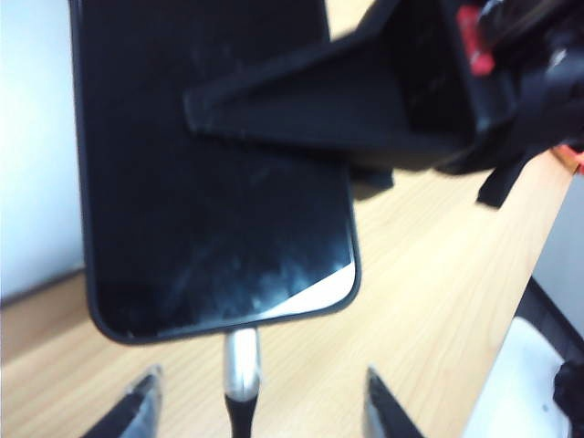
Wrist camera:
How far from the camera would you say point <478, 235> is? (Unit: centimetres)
42.1 cm

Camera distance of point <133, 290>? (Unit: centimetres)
10.7 cm

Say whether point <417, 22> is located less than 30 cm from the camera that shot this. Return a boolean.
true

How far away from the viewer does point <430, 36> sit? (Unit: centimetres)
12.8 cm

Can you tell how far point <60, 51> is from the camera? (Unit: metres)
0.218 m

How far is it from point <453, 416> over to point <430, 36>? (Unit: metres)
0.239 m

